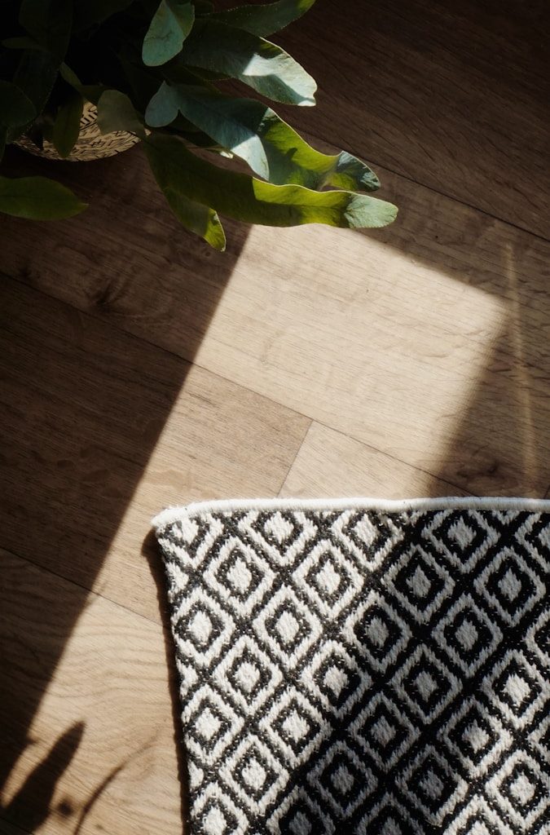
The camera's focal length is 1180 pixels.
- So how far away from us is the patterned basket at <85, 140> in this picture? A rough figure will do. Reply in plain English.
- Around 147 centimetres.
